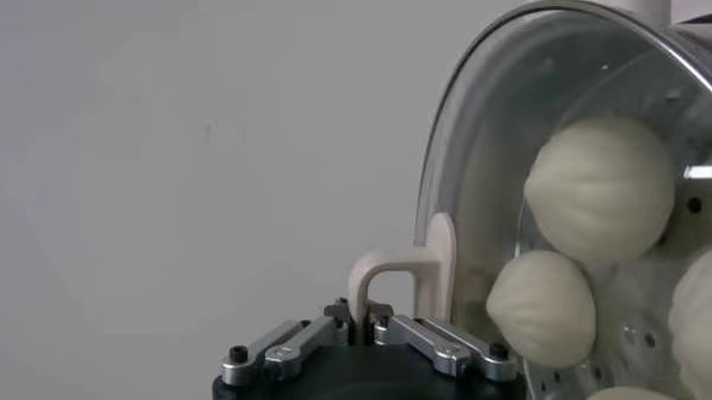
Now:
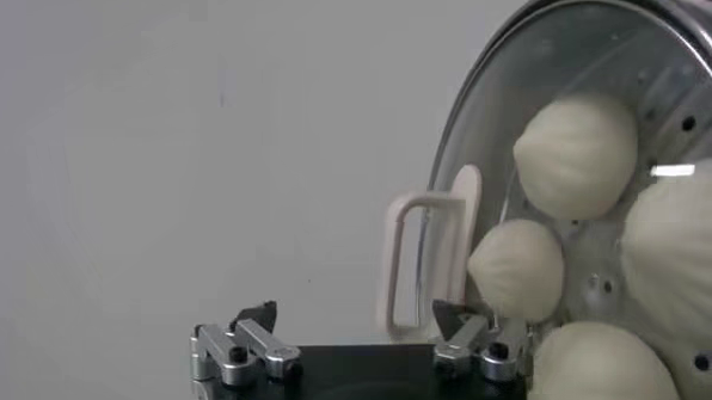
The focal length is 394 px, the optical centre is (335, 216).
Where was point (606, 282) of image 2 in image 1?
[647, 335]
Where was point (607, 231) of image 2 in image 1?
[646, 272]
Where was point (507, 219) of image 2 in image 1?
[525, 252]
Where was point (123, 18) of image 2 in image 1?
[101, 57]
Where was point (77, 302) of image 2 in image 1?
[94, 350]
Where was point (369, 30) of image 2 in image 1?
[359, 36]
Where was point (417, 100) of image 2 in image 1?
[418, 105]
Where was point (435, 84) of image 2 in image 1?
[436, 85]
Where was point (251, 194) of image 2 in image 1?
[254, 223]
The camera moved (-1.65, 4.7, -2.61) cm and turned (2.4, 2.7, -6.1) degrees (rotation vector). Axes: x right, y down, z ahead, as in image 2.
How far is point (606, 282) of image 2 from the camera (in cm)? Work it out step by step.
Match in image 1: (647, 335)
Lens distortion: small
With the camera's turn undone = (647, 335) rotated by (-2.4, -2.7, 6.1) degrees = (607, 380)
Parallax in y = 380 - 282 = 98 px
Pixels from centre = 380 - 216 = 164 px
Depth = (focal length * move down - pixels from centre * move ahead) / parallax = (394 * 4.7 - 164 * (-2.61)) / 98 = (1851.8 - (-428.04)) / 98 = 2279.84 / 98 = 23.3 cm
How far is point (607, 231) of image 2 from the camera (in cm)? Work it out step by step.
Match in image 1: (646, 272)
Lens distortion: small
With the camera's turn undone = (646, 272) rotated by (-2.4, -2.7, 6.1) degrees = (611, 318)
Parallax in y = 318 - 231 = 87 px
Pixels from centre = 318 - 216 = 102 px
Depth = (focal length * move down - pixels from centre * move ahead) / parallax = (394 * 4.7 - 102 * (-2.61)) / 87 = (1851.8 - (-266.22)) / 87 = 2118.02 / 87 = 24.3 cm
